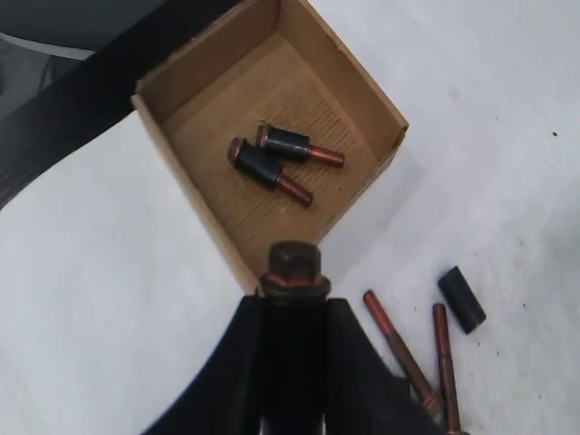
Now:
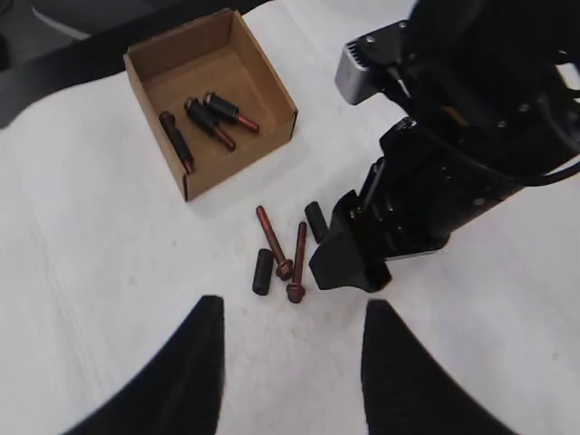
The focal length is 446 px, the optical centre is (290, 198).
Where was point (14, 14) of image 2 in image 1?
out of view
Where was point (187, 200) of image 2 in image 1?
hidden
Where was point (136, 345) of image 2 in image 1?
out of view
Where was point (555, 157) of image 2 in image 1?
moved
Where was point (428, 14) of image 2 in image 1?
moved
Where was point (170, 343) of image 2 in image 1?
on the gripper
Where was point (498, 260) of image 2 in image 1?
out of view
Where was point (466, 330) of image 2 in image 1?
out of view
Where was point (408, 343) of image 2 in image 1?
on the gripper
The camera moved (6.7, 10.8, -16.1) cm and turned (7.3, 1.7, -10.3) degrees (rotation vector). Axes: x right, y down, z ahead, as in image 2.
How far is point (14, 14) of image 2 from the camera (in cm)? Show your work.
Same point in image 1: out of view, so can't triangulate
Estimated depth ≈ 137.8 cm
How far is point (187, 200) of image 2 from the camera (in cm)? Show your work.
Same point in image 1: hidden, so can't triangulate
Estimated depth ≈ 44.6 cm
